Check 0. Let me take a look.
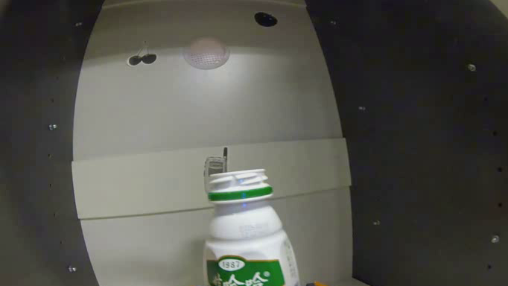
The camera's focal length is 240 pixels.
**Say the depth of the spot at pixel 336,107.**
0.331 m

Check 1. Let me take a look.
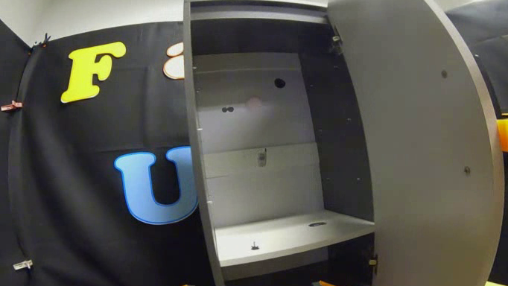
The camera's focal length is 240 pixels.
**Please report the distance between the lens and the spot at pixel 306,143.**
0.749 m

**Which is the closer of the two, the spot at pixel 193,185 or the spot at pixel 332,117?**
the spot at pixel 332,117

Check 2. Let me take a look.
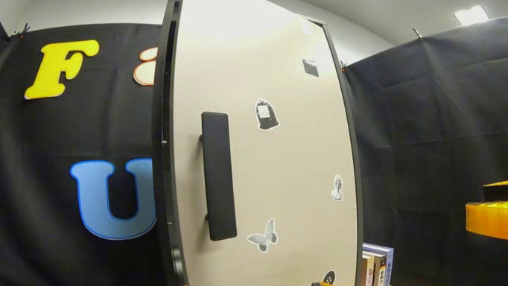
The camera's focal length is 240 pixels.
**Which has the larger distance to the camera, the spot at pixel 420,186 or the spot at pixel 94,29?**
the spot at pixel 420,186

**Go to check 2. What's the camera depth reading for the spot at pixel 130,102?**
0.815 m

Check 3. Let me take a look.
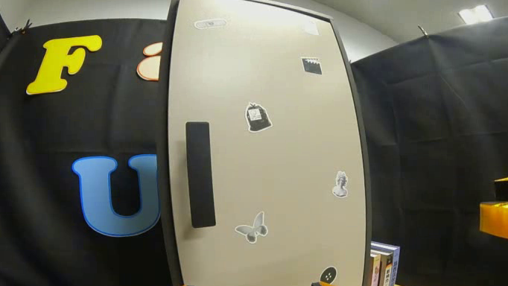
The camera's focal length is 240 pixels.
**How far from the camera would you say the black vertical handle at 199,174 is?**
0.316 m

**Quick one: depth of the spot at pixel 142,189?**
0.716 m

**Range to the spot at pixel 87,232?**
0.600 m

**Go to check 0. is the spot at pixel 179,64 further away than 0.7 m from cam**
nope

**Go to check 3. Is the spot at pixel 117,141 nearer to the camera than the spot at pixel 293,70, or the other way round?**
the spot at pixel 293,70

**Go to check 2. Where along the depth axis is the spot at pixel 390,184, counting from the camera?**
1.090 m

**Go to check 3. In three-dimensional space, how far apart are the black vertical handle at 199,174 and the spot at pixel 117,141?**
0.574 m

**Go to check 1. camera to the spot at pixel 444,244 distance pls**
0.262 m

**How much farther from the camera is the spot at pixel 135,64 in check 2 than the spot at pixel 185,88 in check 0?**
0.591 m

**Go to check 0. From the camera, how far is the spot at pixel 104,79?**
0.260 m

